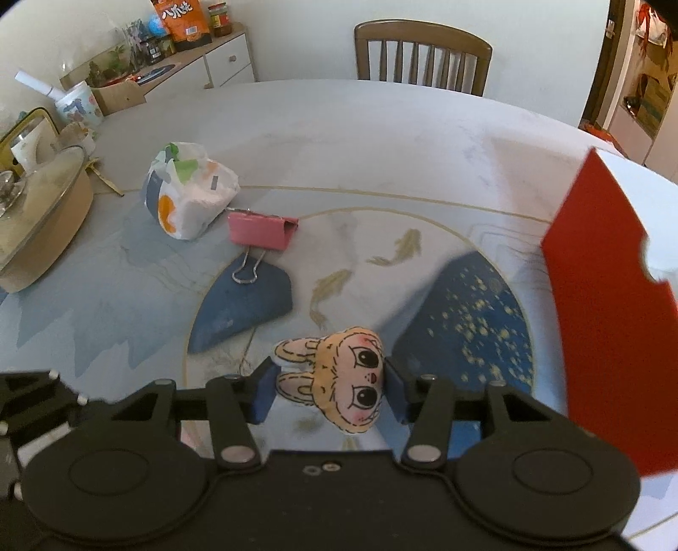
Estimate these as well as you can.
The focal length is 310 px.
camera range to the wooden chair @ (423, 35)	745 millimeters.
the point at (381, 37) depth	792 millimeters.
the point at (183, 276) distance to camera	250 millimeters.
